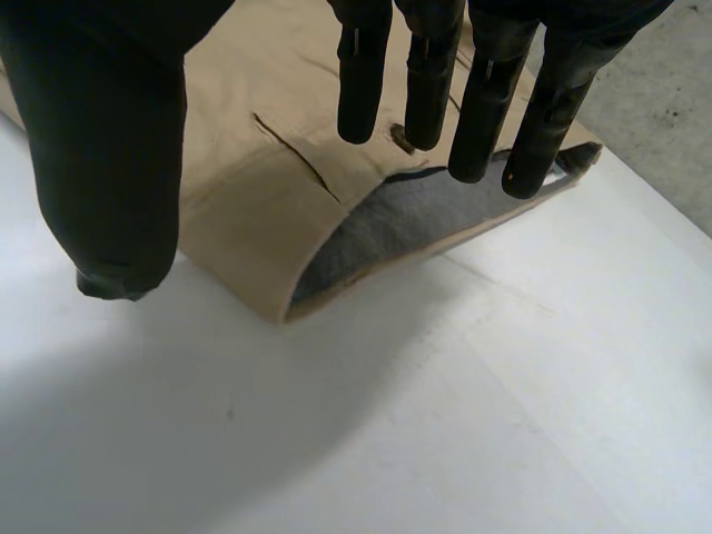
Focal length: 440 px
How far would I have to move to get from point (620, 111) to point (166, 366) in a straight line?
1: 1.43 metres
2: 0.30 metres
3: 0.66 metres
3
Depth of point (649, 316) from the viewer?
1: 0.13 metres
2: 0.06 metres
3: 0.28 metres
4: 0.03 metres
3
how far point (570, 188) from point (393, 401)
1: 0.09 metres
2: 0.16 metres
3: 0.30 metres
3
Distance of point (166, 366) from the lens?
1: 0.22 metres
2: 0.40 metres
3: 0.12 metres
3
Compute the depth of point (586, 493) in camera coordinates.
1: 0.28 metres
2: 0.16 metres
2
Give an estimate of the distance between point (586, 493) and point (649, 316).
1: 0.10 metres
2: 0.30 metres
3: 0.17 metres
3
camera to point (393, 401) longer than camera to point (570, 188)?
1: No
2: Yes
1
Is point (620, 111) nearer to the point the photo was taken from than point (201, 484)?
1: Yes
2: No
2
